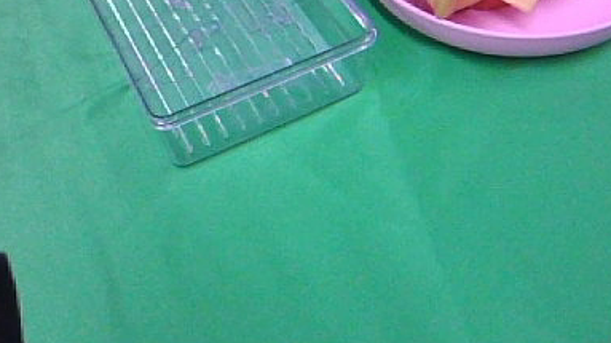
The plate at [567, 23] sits 413 mm from the gripper's fingertips.
